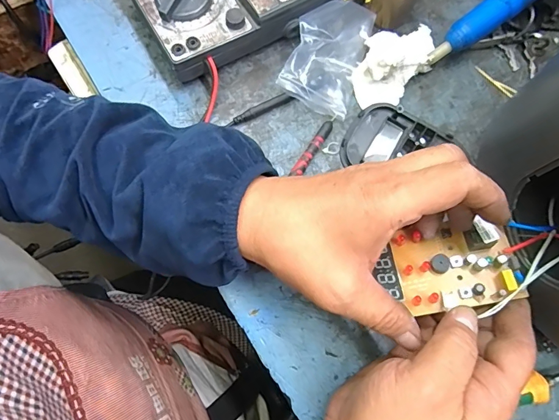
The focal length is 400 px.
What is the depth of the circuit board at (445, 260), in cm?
26.9
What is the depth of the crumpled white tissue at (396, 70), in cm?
35.0
